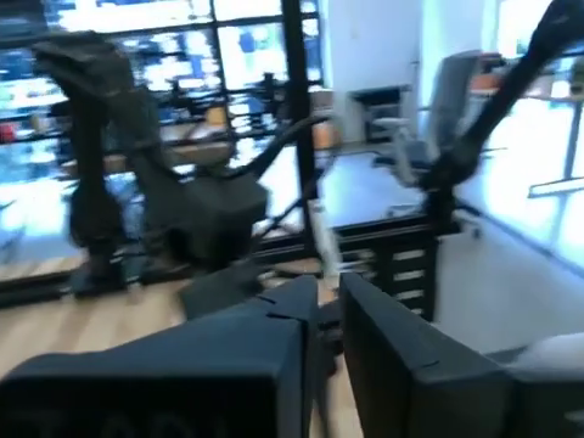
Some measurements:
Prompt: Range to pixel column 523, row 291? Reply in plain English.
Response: Relative to the camera, pixel column 523, row 291 sits at a depth of 196.1 cm.

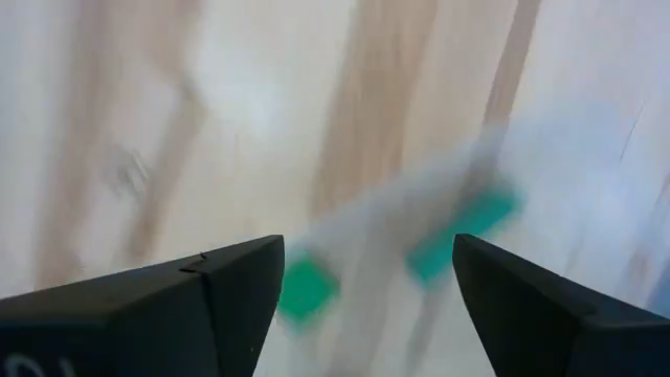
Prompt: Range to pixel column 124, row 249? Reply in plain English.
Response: Relative to the camera, pixel column 124, row 249 sits at a depth of 21.7 cm.

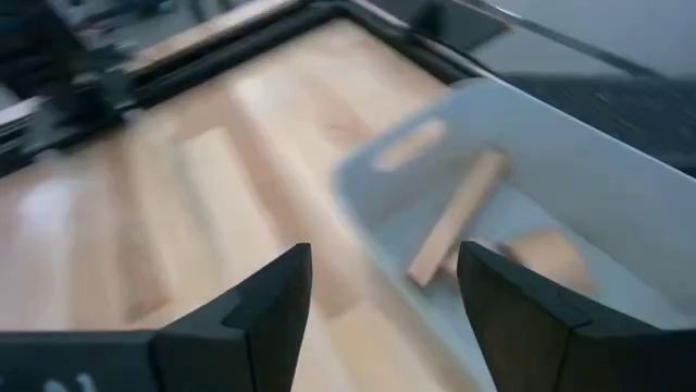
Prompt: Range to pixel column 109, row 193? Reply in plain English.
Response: Relative to the camera, pixel column 109, row 193 sits at a depth of 35.1 cm.

